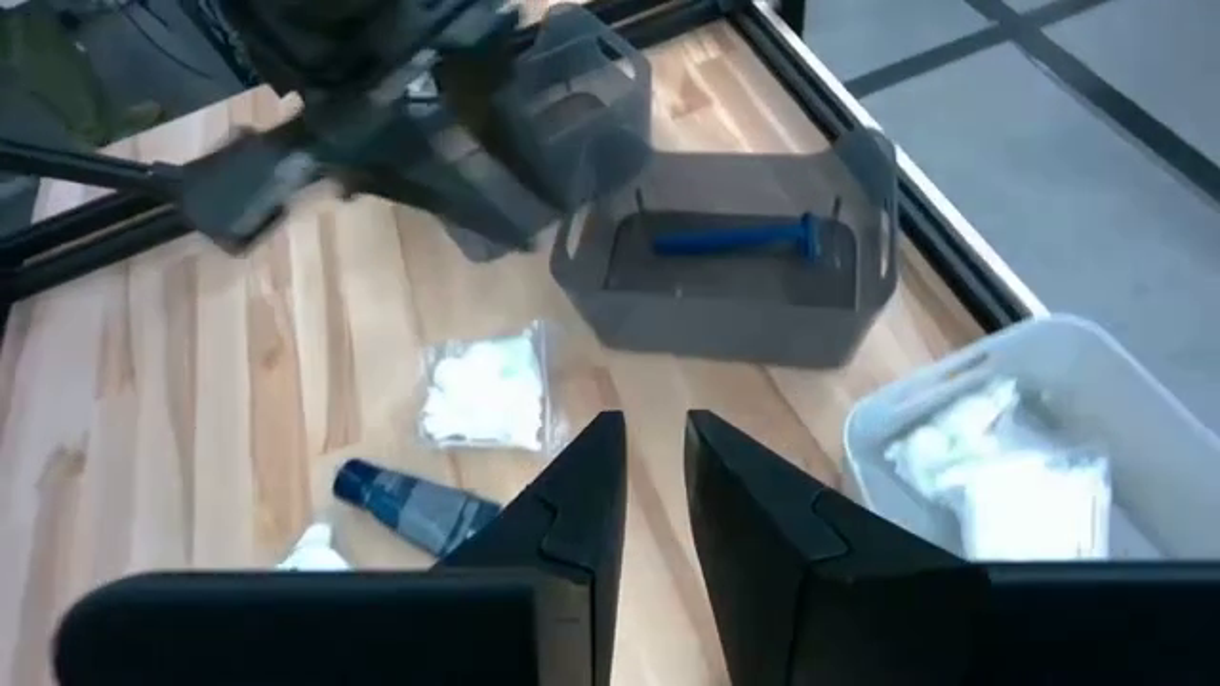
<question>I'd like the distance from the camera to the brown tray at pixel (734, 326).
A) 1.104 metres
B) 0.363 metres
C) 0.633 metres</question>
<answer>B</answer>
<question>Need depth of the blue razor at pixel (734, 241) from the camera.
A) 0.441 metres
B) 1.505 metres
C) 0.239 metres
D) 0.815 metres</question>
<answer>A</answer>
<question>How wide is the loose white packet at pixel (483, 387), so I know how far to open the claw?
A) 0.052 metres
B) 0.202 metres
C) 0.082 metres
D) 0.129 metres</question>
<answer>C</answer>
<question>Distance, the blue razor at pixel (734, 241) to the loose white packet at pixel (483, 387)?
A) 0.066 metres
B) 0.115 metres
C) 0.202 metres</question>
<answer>C</answer>
